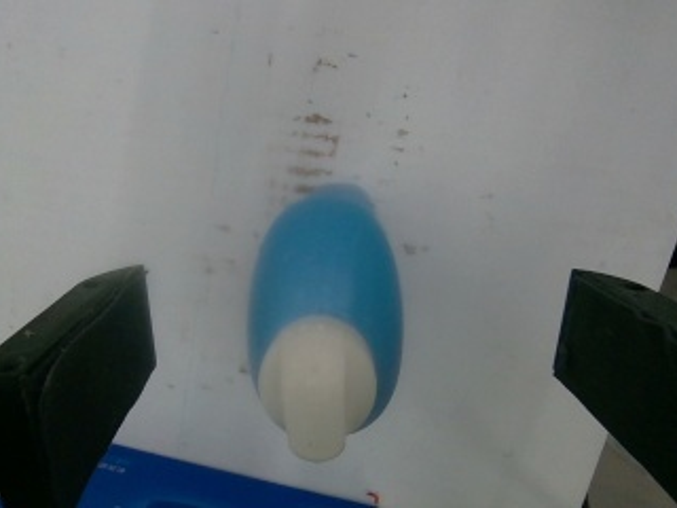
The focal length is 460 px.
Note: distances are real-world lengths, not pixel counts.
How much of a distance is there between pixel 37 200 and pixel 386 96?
0.816 feet

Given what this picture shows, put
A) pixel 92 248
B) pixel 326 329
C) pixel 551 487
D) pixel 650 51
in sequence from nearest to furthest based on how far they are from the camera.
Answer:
pixel 326 329, pixel 650 51, pixel 92 248, pixel 551 487

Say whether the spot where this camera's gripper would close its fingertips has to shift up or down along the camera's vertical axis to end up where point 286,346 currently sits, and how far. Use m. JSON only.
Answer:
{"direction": "down", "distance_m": 0.019}

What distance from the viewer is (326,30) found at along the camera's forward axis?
281mm

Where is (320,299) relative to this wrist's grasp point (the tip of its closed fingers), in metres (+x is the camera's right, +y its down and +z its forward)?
(-0.008, 0.007, 0.023)

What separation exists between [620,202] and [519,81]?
3.87 inches

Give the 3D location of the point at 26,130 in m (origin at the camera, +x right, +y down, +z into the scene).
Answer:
(-0.214, -0.085, 0.296)

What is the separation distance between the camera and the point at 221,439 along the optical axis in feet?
1.09

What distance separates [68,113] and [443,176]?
0.25m

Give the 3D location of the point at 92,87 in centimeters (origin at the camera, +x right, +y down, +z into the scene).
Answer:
(-16.3, -11.0, 29.0)

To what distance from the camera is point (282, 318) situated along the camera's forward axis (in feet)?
0.45

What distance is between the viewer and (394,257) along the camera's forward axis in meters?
0.31

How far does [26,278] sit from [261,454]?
21.5 cm

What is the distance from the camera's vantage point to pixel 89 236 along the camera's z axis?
1.012 ft

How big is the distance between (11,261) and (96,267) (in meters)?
0.07

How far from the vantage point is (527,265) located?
11.99 inches

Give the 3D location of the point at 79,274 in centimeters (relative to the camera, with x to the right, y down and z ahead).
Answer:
(-18.5, 1.4, 31.4)

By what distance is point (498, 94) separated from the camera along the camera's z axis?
0.28 m

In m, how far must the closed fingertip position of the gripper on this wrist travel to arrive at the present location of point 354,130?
0.20

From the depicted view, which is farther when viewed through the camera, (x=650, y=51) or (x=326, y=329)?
(x=650, y=51)

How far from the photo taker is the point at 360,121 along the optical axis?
0.952 ft

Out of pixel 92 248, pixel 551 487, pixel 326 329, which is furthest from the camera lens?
pixel 551 487

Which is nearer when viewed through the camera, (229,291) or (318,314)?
(318,314)

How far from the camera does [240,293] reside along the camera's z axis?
1.025ft

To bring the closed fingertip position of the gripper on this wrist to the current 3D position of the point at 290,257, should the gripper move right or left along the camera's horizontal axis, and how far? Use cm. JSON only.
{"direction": "left", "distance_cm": 1.8}

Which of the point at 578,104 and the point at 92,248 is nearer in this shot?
the point at 578,104

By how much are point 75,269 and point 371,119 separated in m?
0.23
